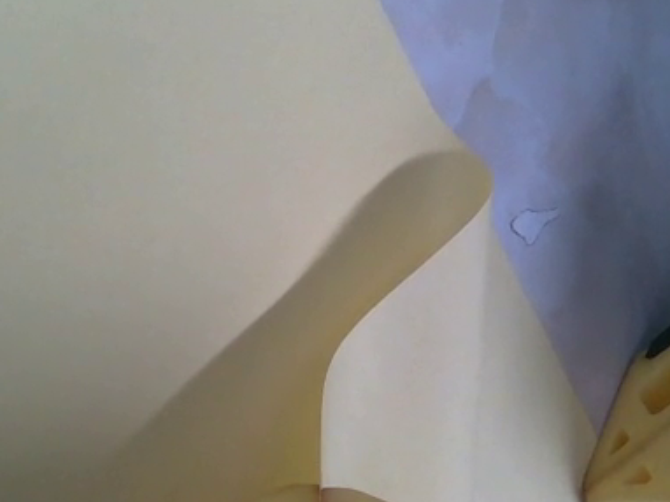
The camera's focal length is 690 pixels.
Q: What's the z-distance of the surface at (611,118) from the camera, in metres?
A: Its depth is about 0.165 m.
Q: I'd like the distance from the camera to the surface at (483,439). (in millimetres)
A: Roughly 129 mm from the viewpoint.
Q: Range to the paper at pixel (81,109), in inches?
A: Estimated at 3.5 in.
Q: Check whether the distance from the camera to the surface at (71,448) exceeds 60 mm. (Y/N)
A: Y
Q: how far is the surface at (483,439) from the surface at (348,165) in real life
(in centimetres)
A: 5.7 cm
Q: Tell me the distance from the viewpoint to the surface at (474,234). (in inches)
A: Roughly 5.2 in from the viewpoint.
